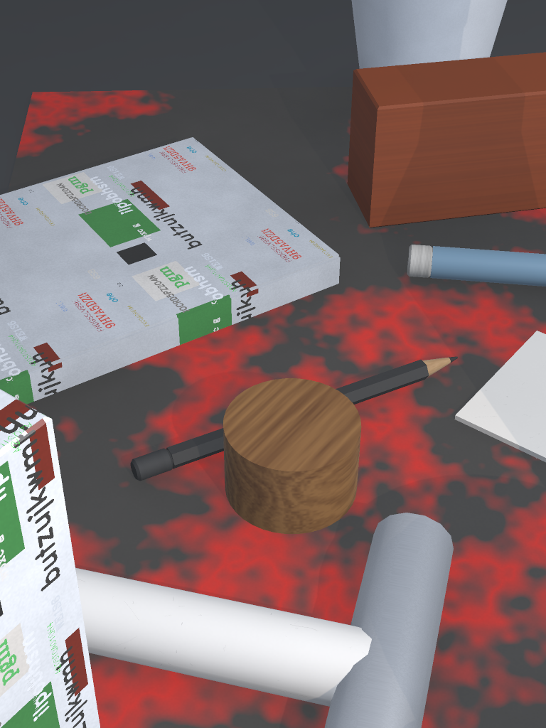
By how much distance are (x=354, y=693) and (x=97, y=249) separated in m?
0.261

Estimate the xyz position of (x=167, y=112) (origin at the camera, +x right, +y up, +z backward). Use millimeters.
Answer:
(-60, 143, -654)

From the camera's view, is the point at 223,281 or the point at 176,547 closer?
the point at 176,547

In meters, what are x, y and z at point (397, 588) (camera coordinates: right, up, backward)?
(0.038, -0.069, -0.355)

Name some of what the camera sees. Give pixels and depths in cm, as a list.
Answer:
- cylinder (291,455): 39.3 cm

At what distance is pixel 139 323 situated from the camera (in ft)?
1.563

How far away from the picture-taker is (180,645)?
345mm

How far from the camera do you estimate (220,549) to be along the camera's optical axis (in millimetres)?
401

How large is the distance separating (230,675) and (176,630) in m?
0.021

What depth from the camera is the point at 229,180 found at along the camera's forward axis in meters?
0.566

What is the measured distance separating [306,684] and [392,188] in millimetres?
279

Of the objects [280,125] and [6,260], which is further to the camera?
[280,125]

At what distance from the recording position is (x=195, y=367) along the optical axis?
0.478 m

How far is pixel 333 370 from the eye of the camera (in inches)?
18.79

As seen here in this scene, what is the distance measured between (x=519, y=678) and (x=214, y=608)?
3.88 inches

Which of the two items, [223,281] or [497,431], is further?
[223,281]

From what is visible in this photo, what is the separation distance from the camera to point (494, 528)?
40.9 centimetres

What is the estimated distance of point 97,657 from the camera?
366mm
